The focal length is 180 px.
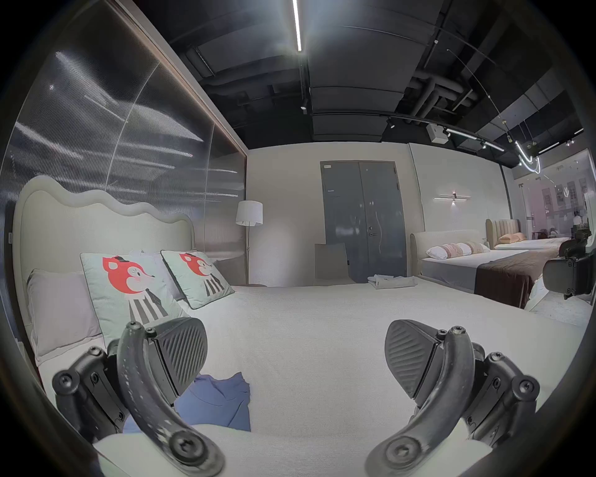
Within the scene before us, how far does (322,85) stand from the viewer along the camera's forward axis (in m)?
1.671

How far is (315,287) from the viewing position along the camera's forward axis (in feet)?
4.206

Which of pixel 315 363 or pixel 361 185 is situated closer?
pixel 315 363

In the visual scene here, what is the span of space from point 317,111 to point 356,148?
1114 millimetres

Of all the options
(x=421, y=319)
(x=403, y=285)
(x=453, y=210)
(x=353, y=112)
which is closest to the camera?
(x=421, y=319)

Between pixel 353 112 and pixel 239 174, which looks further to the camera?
pixel 239 174

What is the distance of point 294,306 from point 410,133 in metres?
4.099

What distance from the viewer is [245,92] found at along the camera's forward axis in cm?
253.6

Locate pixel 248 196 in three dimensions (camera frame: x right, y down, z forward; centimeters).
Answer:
(-91.3, -74.8, 305.4)

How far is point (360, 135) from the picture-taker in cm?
277.9

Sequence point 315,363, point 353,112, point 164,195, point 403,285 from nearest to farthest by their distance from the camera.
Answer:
point 315,363 → point 403,285 → point 164,195 → point 353,112

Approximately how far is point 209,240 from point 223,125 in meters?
1.700

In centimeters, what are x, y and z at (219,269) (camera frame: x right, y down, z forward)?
(-100.5, 40.3, 208.8)

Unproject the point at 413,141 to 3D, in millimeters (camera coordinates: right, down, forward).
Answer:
(2433, -2060, 2864)

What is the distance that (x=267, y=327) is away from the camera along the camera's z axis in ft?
2.026

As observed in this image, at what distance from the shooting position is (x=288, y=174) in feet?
9.941

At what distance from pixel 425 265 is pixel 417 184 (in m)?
1.566

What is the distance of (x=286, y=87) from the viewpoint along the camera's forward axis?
2589 mm

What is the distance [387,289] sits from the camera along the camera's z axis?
1.017 meters

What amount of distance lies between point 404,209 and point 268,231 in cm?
247.6

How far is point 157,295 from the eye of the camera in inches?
21.42

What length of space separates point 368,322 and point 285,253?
2.351 m

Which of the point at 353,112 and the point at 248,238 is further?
the point at 248,238
